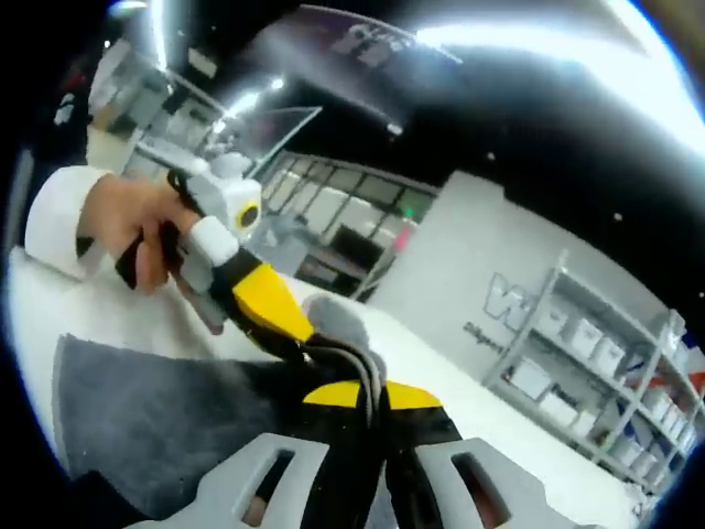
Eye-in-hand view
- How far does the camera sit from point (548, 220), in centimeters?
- 216.7 centimeters.
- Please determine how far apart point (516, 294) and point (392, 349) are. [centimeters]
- 225.7 centimeters.
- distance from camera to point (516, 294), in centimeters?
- 219.7 centimeters.
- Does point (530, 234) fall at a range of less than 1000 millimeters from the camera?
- No.
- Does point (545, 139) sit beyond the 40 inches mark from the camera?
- Yes.
